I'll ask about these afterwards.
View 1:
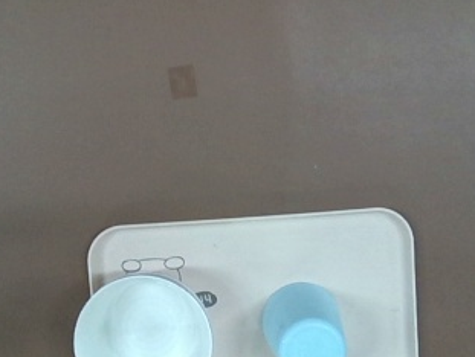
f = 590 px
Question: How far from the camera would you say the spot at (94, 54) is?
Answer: 54.6 centimetres

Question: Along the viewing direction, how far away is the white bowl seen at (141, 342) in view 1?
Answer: 55.3 centimetres

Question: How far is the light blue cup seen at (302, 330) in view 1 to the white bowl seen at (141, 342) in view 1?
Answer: 16.2 centimetres

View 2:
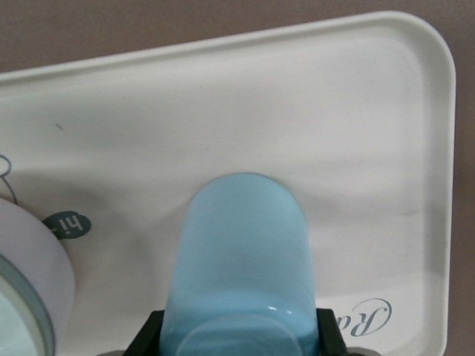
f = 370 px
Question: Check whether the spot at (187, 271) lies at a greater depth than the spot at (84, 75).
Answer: no

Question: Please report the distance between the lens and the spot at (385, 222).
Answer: 19.6 centimetres

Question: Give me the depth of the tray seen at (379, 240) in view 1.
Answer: 56.6 centimetres

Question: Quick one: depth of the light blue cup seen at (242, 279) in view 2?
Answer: 12.6 centimetres

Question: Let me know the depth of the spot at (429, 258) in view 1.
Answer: 57.0 centimetres

